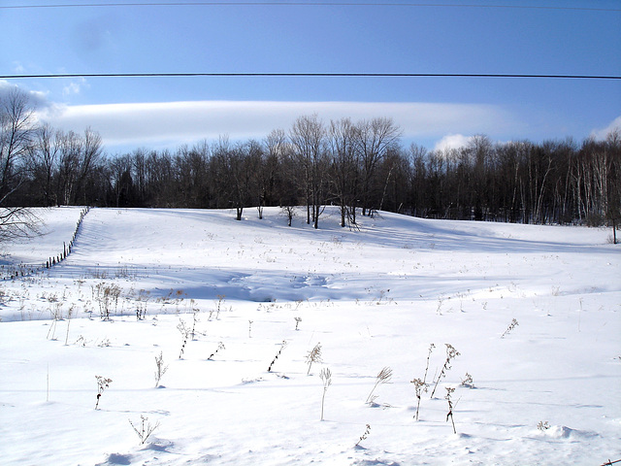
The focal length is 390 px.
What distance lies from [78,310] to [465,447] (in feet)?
35.6

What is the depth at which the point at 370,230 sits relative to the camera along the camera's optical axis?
147ft

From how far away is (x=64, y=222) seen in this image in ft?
120

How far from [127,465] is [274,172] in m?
54.2

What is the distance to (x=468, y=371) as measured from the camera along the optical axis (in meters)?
5.24

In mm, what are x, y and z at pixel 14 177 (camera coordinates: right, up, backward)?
(-18009, 3389, -23859)

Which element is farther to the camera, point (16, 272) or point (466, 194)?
point (466, 194)

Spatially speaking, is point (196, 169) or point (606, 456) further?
point (196, 169)

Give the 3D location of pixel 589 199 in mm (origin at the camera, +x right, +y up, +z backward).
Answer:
(43484, 5218, -61219)

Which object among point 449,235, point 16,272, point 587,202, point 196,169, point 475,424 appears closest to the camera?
point 475,424

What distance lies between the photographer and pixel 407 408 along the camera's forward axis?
3906 millimetres

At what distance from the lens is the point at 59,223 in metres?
36.2

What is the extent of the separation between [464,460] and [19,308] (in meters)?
11.9

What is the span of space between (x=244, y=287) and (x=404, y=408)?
539 inches

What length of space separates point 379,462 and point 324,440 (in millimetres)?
552

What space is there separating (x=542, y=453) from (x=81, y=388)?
4.52 metres

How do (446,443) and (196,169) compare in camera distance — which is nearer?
(446,443)

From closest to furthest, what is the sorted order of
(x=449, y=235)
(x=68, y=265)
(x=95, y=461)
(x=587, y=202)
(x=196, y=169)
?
1. (x=95, y=461)
2. (x=68, y=265)
3. (x=449, y=235)
4. (x=587, y=202)
5. (x=196, y=169)

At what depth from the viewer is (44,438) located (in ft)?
10.3

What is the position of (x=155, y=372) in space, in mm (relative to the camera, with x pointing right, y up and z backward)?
(-1906, -1715, -4836)

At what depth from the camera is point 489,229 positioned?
49031 millimetres

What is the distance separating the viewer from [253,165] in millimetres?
46688

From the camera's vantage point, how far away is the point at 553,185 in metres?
68.0
